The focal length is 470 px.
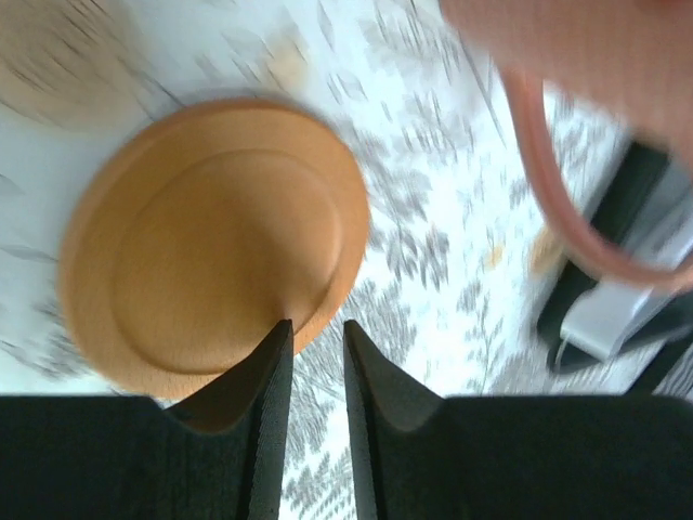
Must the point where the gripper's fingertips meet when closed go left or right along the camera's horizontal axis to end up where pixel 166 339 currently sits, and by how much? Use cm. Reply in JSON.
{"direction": "left", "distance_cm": 4.1}

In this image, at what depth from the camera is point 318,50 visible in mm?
119

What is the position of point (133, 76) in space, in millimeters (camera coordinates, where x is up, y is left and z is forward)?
(38, 45, 95)

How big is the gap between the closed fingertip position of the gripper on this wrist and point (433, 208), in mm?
65

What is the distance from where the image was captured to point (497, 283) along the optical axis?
238mm

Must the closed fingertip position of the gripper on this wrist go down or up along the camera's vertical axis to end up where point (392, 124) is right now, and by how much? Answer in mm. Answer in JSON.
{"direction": "up", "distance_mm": 62}

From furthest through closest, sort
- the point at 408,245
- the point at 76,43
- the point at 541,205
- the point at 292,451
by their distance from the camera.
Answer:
1. the point at 292,451
2. the point at 408,245
3. the point at 541,205
4. the point at 76,43

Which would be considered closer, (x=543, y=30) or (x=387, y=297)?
(x=543, y=30)

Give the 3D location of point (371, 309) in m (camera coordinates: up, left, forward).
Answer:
(-0.020, -0.010, 0.185)

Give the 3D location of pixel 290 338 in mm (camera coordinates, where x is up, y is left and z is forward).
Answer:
(-23, 16, 134)

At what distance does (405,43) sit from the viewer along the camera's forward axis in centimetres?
13.4

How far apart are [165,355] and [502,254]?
0.537 ft

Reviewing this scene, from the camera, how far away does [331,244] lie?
148 millimetres

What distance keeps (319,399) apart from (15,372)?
0.372ft

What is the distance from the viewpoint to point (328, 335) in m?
0.176

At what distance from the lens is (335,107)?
13.0 cm

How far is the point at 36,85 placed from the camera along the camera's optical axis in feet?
0.281

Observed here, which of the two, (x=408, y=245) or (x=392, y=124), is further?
(x=408, y=245)

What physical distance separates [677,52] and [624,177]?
194 millimetres

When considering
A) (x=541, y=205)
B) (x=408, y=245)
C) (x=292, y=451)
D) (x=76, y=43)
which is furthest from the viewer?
(x=292, y=451)

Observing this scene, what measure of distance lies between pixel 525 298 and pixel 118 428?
26.5cm

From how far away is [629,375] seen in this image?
0.553m

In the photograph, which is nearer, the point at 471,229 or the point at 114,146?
the point at 114,146

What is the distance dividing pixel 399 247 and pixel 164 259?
90 millimetres

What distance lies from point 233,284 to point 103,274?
0.116 feet

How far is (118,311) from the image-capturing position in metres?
0.114

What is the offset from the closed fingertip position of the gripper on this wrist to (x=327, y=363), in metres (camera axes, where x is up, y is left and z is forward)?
(-0.021, -0.002, 0.036)
